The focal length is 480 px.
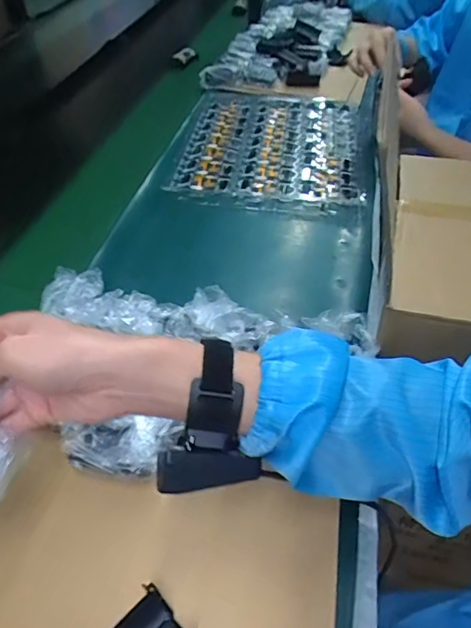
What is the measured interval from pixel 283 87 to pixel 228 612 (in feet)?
3.07

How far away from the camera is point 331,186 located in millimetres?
737

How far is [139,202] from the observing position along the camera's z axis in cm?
66.5

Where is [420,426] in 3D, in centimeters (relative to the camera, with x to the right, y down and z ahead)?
(12.1, 7.3, 31.1)

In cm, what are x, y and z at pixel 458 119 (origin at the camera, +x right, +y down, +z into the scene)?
(41.5, -36.3, 88.7)

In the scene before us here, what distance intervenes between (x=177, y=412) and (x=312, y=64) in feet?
3.07

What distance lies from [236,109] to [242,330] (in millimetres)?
577

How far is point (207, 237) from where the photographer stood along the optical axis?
2.112ft

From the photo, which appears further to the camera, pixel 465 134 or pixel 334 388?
pixel 465 134

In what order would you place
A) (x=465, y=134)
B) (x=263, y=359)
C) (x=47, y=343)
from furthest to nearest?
(x=465, y=134) > (x=263, y=359) > (x=47, y=343)

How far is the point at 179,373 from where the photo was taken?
315mm

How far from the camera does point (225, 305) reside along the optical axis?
495mm

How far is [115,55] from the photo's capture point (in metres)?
1.25

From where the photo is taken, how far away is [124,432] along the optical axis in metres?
0.40

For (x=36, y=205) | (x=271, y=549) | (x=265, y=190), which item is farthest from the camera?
(x=36, y=205)

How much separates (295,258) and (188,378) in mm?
349

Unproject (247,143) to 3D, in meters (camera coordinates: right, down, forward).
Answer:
(0.021, -0.292, 0.816)

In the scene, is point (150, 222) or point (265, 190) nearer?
point (150, 222)

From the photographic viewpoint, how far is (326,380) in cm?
30.2

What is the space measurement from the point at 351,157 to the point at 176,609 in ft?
2.28

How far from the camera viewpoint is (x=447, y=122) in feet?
2.99

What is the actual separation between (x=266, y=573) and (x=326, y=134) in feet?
2.45
